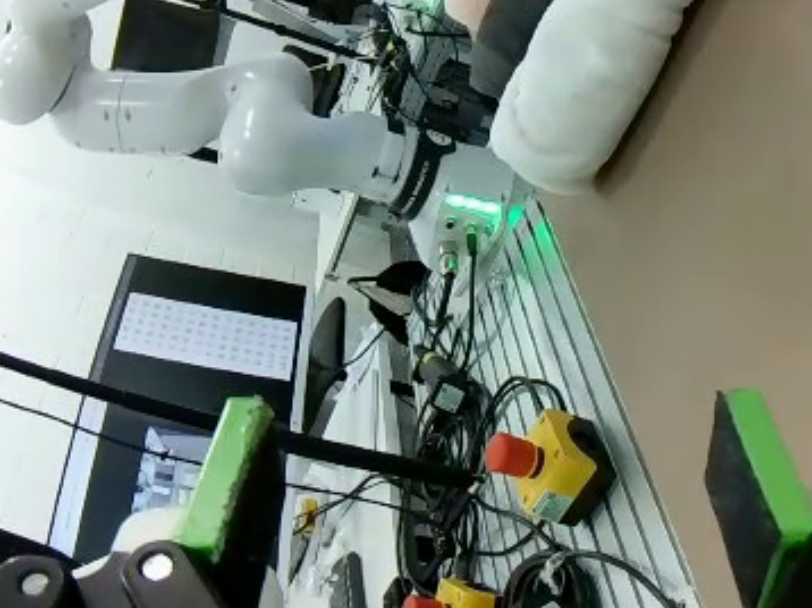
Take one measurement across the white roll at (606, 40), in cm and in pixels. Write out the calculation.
True span ~ 8.3 cm
Opposite edges: (548, 11), (659, 68)
Span in pixels = sqrt((659 - 548)**2 + (68 - 11)**2) = 125 px
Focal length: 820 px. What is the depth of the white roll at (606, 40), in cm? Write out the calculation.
Distance = focal length * true span / span in pixels = 820 * 8.3 / 125 = 54.4 cm
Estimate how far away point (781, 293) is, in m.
0.370
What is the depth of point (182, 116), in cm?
100.1
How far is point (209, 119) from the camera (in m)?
1.017
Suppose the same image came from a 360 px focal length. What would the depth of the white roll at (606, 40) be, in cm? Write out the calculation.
Distance = focal length * true span / span in pixels = 360 * 8.3 / 125 = 23.9 cm
